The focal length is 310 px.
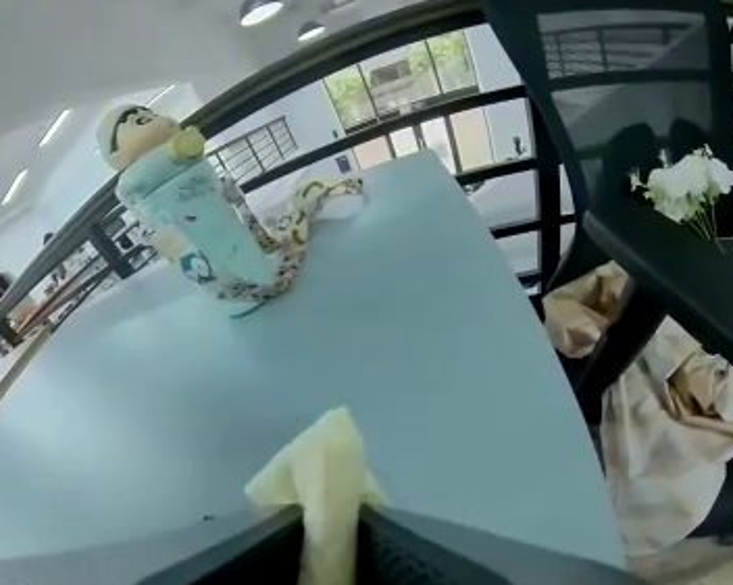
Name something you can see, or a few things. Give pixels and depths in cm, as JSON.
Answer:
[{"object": "yellow cloth", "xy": [321, 527], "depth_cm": 7.8}]

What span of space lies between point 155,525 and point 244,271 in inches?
8.51

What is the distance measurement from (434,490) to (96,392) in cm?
40.6

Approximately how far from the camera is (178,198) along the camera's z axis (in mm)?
228

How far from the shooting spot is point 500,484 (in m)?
0.112

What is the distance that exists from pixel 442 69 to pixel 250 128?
365.4 cm

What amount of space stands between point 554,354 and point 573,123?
488 mm

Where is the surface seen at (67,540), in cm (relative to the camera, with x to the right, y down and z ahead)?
(-22.8, 18.3, 12.6)

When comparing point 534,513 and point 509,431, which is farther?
point 509,431

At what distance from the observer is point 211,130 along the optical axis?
28.47 inches

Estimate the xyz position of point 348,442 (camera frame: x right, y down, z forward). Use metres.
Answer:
(-0.005, 0.050, 0.096)

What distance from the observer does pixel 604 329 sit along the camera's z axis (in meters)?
0.342

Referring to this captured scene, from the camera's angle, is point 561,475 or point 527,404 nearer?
point 561,475

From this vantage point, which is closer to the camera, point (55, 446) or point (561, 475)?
point (561, 475)

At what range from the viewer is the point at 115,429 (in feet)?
0.716

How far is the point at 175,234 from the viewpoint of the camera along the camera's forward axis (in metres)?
0.231

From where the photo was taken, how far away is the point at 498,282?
0.220 m

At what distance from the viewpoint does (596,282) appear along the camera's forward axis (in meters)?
0.495
